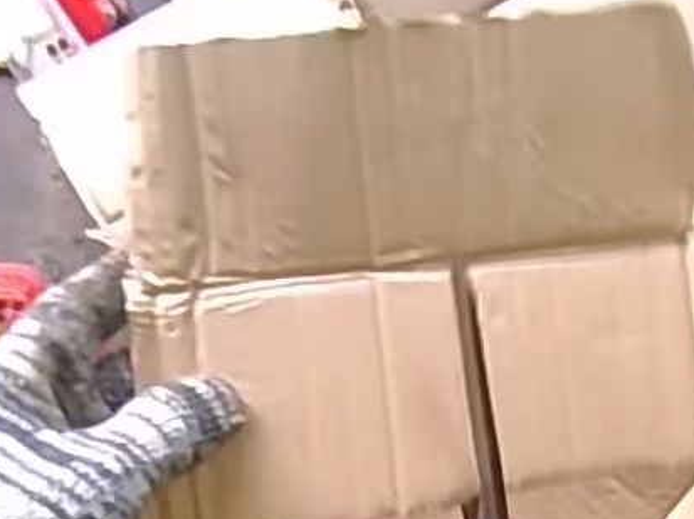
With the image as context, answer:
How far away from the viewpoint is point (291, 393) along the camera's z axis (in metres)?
0.400

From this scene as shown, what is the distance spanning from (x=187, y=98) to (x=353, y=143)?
6.3cm

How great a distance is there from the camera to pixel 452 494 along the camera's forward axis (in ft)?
1.305

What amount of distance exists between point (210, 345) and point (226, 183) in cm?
6.0

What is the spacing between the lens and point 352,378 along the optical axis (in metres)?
0.402

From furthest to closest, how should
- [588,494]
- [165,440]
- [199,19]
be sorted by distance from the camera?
[199,19] → [588,494] → [165,440]

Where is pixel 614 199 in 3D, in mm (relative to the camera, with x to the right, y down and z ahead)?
(103, -23, 408)

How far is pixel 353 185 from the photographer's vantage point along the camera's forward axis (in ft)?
1.336

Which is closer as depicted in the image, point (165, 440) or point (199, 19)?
point (165, 440)

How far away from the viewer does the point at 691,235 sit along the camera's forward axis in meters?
0.409

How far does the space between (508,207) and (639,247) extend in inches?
2.12

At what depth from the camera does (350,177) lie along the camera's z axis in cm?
40.7

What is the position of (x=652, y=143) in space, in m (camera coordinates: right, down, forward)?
(0.118, -0.044, 0.410)

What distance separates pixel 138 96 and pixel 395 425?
0.153 meters

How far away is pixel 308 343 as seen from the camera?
40.3 cm

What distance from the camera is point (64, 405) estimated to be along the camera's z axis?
37.1 cm

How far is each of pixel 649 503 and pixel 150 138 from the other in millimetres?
299

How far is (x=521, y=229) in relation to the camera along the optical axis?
409 mm

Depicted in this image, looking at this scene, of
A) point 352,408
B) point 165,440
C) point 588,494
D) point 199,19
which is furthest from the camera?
point 199,19

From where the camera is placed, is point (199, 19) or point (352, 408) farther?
point (199, 19)

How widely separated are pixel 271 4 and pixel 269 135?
0.191 meters

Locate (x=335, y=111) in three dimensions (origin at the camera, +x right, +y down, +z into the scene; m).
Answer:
(-0.004, -0.054, 0.406)

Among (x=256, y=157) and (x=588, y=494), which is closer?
(x=256, y=157)
